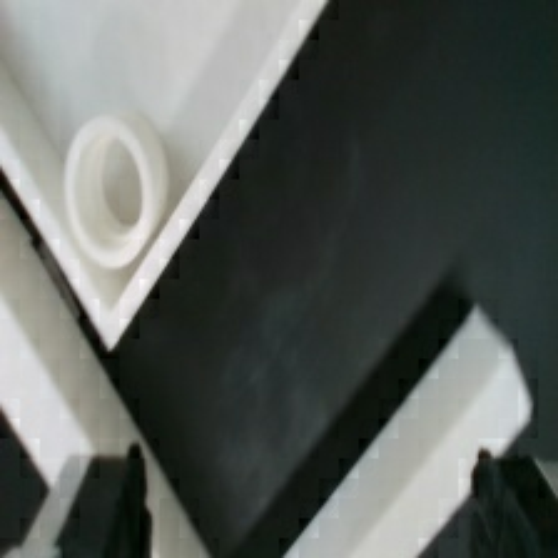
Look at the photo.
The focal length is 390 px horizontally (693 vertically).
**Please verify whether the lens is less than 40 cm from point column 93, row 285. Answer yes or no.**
Yes.

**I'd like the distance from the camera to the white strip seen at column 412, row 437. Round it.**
18 cm.

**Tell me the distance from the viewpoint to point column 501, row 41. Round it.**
Around 18 cm.

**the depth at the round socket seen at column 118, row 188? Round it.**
That's 17 cm.

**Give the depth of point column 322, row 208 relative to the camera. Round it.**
I'd say 18 cm.

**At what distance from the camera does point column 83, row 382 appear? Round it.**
Close to 17 cm.

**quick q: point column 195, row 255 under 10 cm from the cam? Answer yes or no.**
No.

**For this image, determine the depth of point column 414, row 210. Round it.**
Close to 19 cm.

